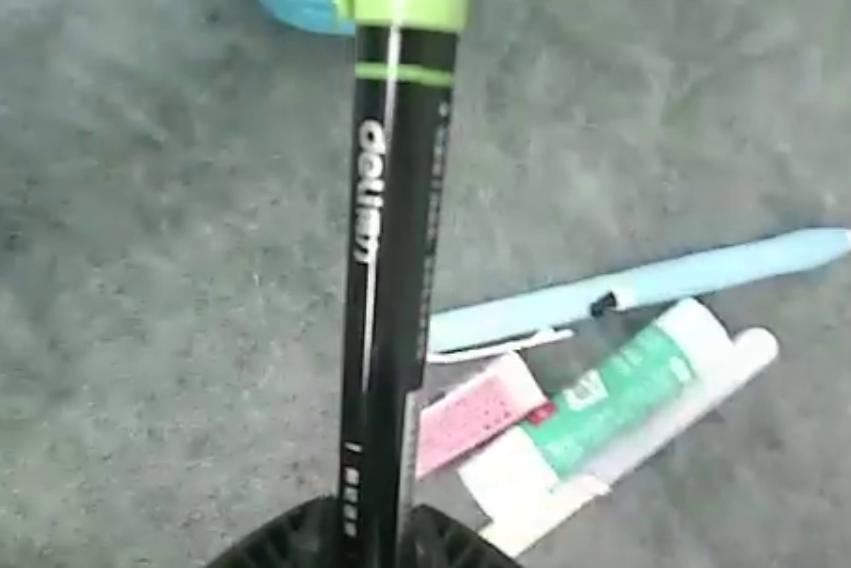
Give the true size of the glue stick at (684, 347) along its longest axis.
8.4 centimetres
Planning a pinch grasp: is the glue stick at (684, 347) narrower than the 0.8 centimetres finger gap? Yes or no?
no
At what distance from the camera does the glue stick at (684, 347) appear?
23.5 centimetres
